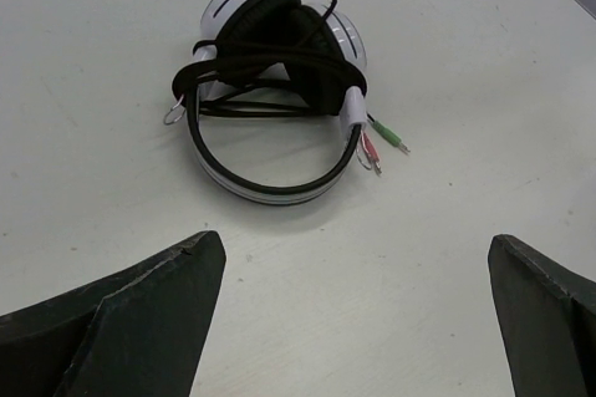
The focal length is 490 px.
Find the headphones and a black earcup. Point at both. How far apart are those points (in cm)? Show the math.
Headphones: pixel (265, 39), depth ≈ 42.4 cm
Black earcup: pixel (321, 91), depth ≈ 43.5 cm
Offset across the image ≈ 6.4 cm
Depth offset = 43.5 - 42.4 = 1.1 cm
Total distance = √(offset across the image² + depth offset²) = √(6.4² + 1.1²) = 6.5 cm
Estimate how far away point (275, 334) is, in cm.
36.3
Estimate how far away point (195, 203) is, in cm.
40.3
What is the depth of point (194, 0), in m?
0.534
